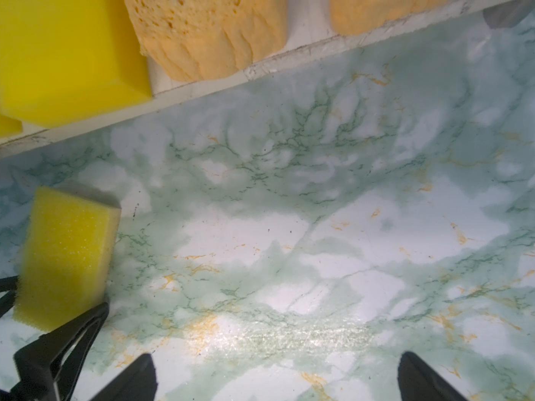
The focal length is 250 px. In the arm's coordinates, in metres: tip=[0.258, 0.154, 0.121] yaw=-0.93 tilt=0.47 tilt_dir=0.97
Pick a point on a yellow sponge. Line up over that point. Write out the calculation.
Yellow sponge: pixel (72, 231)
Where the gripper would land: (295, 284)
Error right in the image ≈ -0.187 m
Error up in the image ≈ 0.040 m
Image right, in the arm's axes = (cos(yaw), sin(yaw)) = (cos(-0.93), sin(-0.93)) = (0.598, -0.802)
Image up, in the arm's axes = (-sin(yaw), cos(yaw)) = (0.802, 0.598)
Move = error right × image right + error up × image up = -0.187 × (0.598, -0.802) + 0.040 × (0.802, 0.598) = (-0.080, 0.174) m
Goal = tip + move = (0.258, 0.154) + (-0.080, 0.174) = (0.178, 0.328) m
Length of the move = √((-0.080)² + 0.174²) = 0.192 m
Lined up before the move (within 0.02 m)? 0.192 ≥ 0.02, so no
